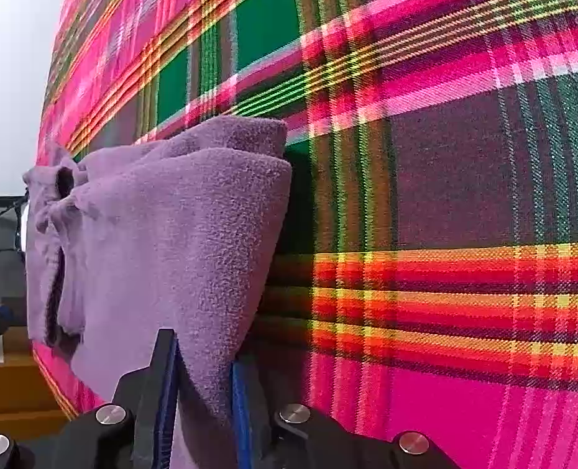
From the lens, pixel (x=163, y=405) is about 82 mm away.
Looking through the camera, pixel (x=524, y=243) is about 81 mm away.
The front-to-back separation from pixel (x=222, y=174) back to pixel (x=8, y=82) is 979 mm.
Taking depth into account, pixel (x=222, y=174) and pixel (x=524, y=243) are 88 mm apart.
From the lens, pixel (x=256, y=237) is about 115 mm away.
Pixel (x=498, y=274) has a depth from the camera of 86 mm.
As far as I can tell, pixel (x=477, y=407) is 86 mm from the camera.
